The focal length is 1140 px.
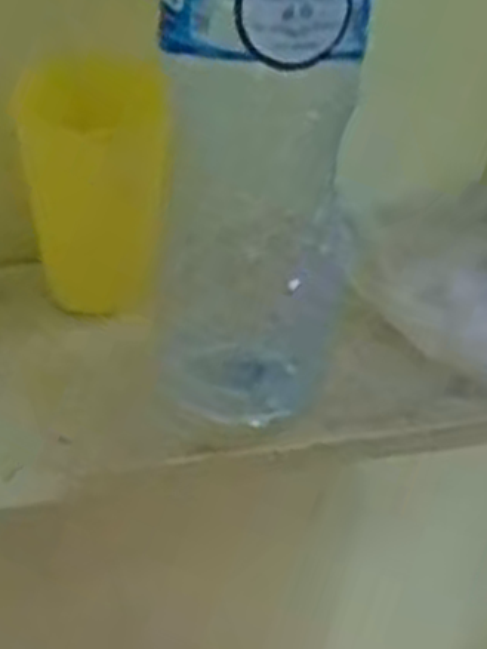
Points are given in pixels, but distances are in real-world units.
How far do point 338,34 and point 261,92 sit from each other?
0.118ft

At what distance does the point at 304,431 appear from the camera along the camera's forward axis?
0.553 m

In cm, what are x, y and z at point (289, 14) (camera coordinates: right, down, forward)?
(1.6, -11.3, 43.0)

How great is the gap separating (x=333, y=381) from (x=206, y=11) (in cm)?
20.1

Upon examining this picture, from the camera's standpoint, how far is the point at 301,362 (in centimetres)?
56.9

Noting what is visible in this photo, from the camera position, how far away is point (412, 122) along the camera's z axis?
29.47 inches

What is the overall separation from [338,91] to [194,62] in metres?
0.058

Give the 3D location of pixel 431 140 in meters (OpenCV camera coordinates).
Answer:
(0.122, -0.119, 0.767)

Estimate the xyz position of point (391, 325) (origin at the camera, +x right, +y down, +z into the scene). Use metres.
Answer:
(0.077, 0.001, 0.603)

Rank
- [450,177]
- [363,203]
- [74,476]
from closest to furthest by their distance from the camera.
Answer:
[74,476]
[363,203]
[450,177]

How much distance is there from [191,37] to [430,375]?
0.226 meters

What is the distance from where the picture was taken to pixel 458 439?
22.64 inches

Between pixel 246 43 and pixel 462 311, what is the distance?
0.778 ft

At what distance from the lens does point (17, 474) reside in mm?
520

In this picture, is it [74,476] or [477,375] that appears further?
[477,375]

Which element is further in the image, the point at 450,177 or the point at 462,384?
the point at 450,177

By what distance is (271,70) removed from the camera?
0.445 metres

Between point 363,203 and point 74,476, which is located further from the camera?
point 363,203

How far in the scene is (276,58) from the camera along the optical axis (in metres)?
0.444

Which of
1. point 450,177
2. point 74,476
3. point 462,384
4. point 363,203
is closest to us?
point 74,476

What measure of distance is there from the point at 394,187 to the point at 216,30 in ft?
0.918

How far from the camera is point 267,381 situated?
556mm

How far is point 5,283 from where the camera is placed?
0.634 metres
